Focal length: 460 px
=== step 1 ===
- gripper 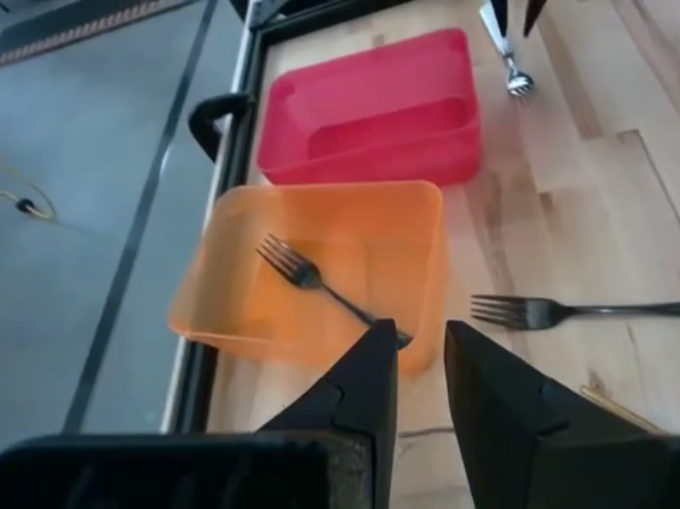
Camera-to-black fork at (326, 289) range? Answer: Maybe 372 mm.
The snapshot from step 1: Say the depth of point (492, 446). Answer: Roughly 72 mm.
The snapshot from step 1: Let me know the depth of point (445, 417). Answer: Approximately 291 mm.
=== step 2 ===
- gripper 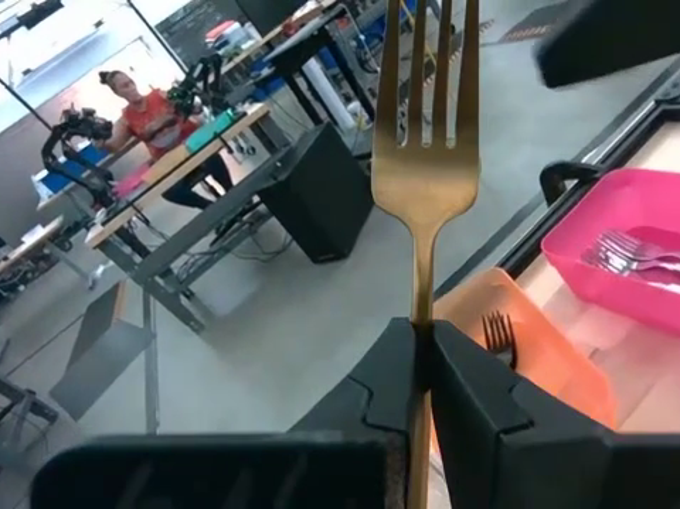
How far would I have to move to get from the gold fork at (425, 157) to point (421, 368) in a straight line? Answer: About 49 mm.
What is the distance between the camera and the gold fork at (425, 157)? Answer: 106 mm from the camera.
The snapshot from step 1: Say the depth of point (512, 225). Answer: 344 mm or so.
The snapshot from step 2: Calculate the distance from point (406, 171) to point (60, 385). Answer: approx 4068 mm
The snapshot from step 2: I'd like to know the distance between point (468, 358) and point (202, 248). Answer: Straight line: 3306 mm.
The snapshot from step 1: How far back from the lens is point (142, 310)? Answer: It's roughly 1623 mm from the lens.
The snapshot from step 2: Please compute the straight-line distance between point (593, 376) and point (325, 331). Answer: 1905 mm or so.
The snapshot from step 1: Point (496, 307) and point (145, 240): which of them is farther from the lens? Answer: Point (145, 240), it's more distant.
